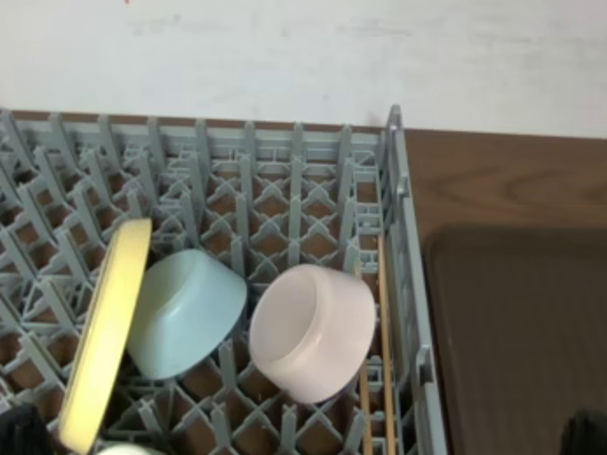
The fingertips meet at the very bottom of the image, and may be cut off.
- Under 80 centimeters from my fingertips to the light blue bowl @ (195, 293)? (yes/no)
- Yes.
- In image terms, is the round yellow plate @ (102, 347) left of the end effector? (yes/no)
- Yes.
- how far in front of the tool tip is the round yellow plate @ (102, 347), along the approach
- 22.2 centimeters.
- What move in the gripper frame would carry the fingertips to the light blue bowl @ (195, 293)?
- Left: 8.2 centimeters, down: 16.4 centimeters, forward: 31.6 centimeters.
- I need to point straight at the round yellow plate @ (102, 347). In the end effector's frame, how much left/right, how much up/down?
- Left: 12.4 centimeters, down: 14.6 centimeters.
